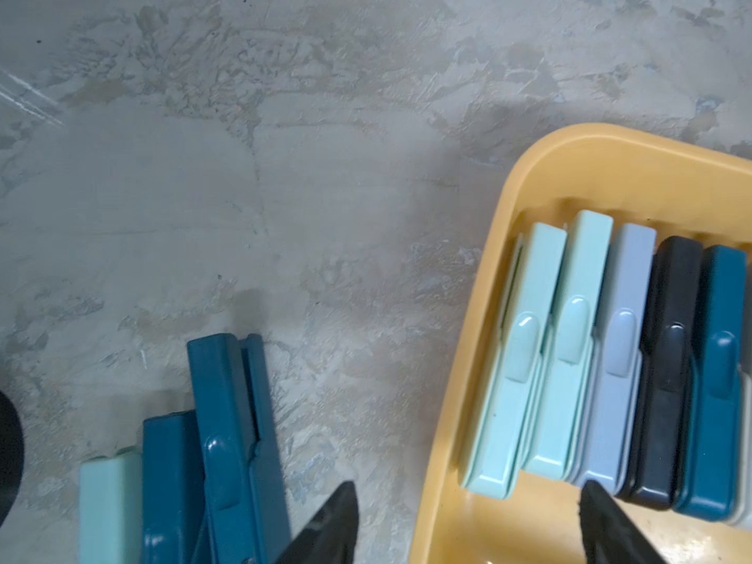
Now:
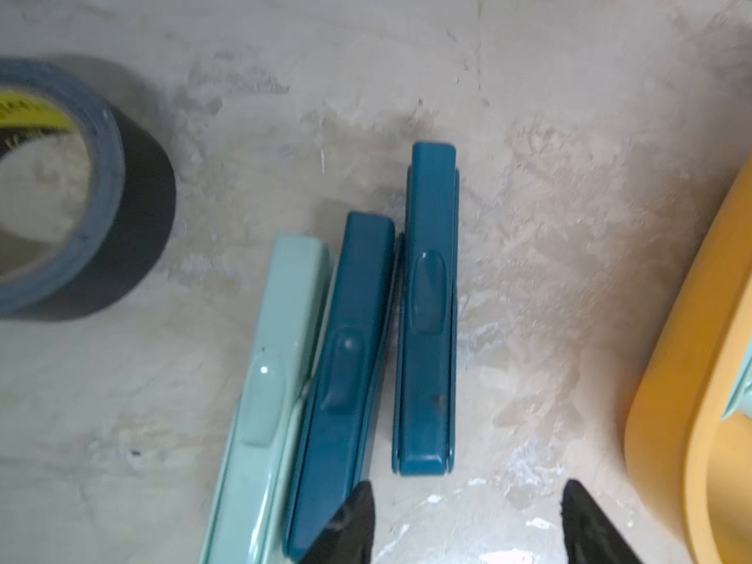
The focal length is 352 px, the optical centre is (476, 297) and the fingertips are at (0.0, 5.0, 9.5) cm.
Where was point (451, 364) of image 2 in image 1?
[256, 527]
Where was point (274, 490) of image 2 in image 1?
out of view
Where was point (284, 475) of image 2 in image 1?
out of view
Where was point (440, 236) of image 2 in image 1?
[222, 419]
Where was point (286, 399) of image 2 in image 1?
out of view
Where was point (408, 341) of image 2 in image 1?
[214, 518]
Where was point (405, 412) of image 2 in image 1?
out of view
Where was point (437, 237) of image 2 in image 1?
[220, 421]
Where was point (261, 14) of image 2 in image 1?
[68, 247]
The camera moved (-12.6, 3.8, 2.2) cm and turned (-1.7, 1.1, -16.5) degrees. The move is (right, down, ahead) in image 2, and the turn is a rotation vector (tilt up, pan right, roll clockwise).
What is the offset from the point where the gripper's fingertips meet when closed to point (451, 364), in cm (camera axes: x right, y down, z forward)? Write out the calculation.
Match in image 1: (256, 527)
Lens distortion: small
Without the rotation = (256, 527) rotated by (1.7, -1.1, 16.5) degrees = (195, 443)
Disparity in x = 195 - 451 = -256 px
Pixels from centre = 195 - 476 = -281 px
Depth = (focal length · move right - pixels from centre · move ahead) / disparity = (352 · (-12.6) - (-281) · 2.2) / (-256) = (-4435.2 - (-618.2)) / (-256) = -3817 / (-256) = 14.9 cm
Right of the camera ≈ -1.1 cm
Down from the camera ≈ 2.6 cm
Offset = (right, down, depth) - fingertips = (-1.1, 2.6, 14.9) - (0.0, 5.0, 9.5) = (-1.1, -2.4, 5.4) cm
Between the fingers? no
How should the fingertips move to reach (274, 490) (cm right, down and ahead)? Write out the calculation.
Match in image 1: out of view, so can't triangulate
Depth ≈ 14.0 cm
Right of the camera ≈ -8.0 cm
Down from the camera ≈ 7.2 cm
Offset = (right, down, depth) - fingertips = (-8.0, 7.2, 14.0) - (0.0, 5.0, 9.5) = (-8.0, 2.2, 4.5) cm
Between the fingers? no
